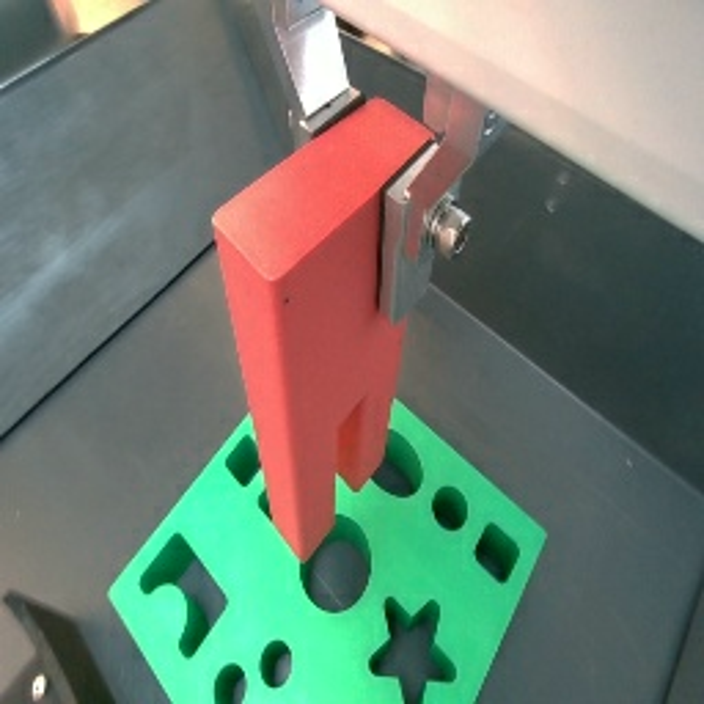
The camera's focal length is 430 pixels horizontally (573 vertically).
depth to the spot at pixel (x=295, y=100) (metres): 0.120
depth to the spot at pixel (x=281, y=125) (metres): 0.556
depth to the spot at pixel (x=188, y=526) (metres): 0.328
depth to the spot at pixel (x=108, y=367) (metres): 0.457
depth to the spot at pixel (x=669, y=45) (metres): 0.057
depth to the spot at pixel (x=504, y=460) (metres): 0.391
